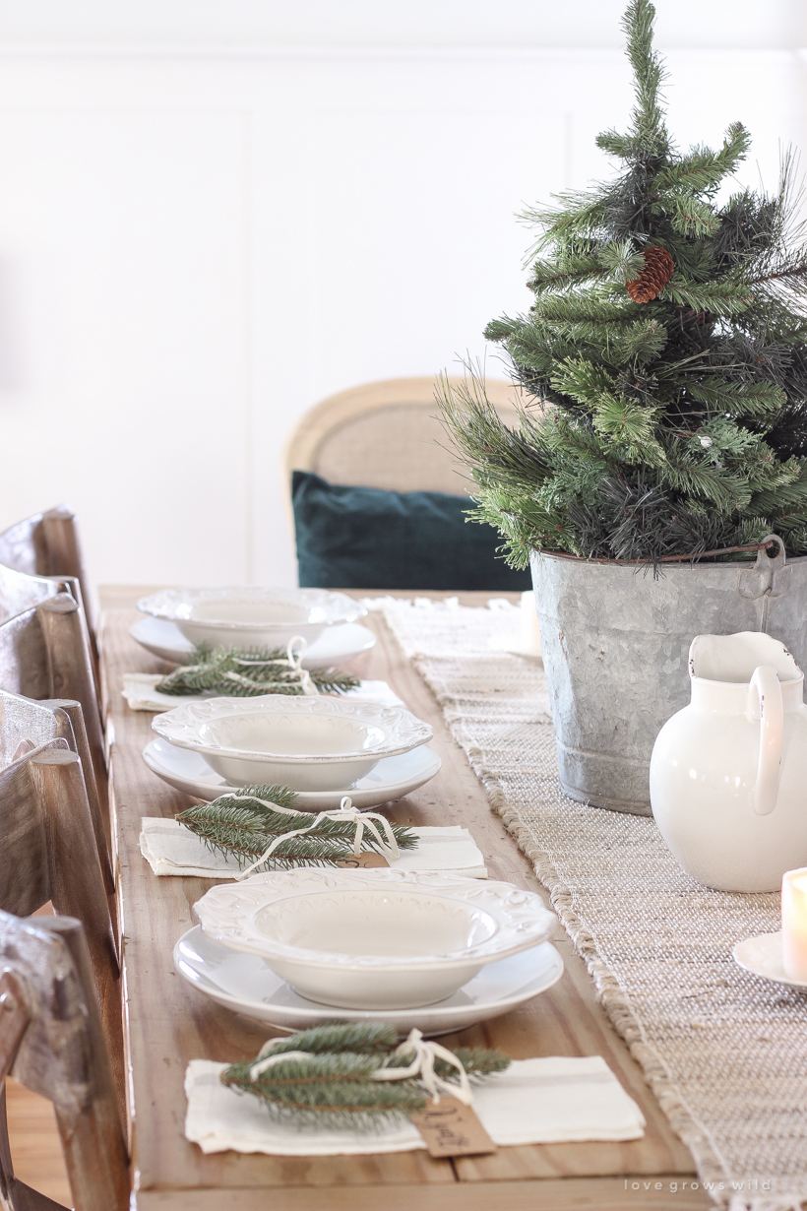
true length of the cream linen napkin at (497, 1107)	0.30 m
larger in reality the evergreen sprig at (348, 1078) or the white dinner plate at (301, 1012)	The white dinner plate
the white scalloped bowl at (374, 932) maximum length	0.26 m
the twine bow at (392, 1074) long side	0.14 m
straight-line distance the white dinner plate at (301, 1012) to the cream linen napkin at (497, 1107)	0.15 m
